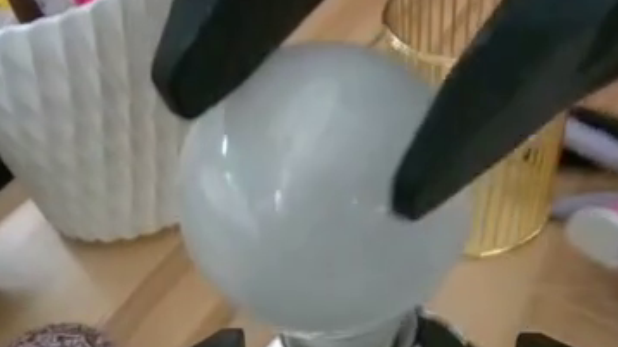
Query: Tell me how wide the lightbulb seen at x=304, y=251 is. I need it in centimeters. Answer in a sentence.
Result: The width across the lightbulb seen at x=304, y=251 works out to 5.4 cm.
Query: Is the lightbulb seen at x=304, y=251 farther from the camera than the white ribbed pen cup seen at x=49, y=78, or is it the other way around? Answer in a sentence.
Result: Looking at the lightbulb seen at x=304, y=251 and the white ribbed pen cup seen at x=49, y=78, the one further back is the white ribbed pen cup.
